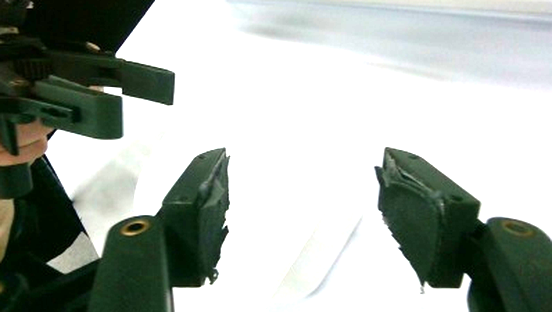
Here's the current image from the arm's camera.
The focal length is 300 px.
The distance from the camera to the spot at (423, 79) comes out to 18.3 cm.
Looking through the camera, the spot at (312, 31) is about 25.1 cm away.
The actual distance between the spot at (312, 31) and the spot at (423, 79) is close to 10.8 cm.
